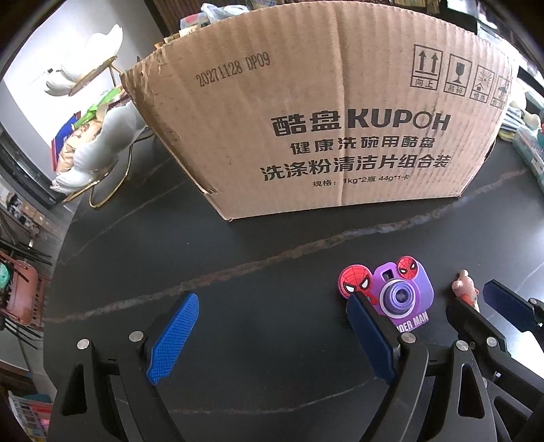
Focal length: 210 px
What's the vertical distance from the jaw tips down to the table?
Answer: The tips are 2.2 cm up.
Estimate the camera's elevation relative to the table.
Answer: The camera is at 15.0 cm.
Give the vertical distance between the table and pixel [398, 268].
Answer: It's 2.0 cm up.
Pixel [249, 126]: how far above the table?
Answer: It's 9.4 cm up.
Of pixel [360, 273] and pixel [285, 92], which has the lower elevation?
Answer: Pixel [360, 273] is lower.
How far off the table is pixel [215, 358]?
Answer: Its height is 0.0 cm.
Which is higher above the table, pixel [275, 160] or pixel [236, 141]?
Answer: Pixel [236, 141] is higher.
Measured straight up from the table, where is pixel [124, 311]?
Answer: It's 0.0 cm up.
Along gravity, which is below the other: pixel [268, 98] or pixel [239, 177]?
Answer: Pixel [239, 177] is lower.
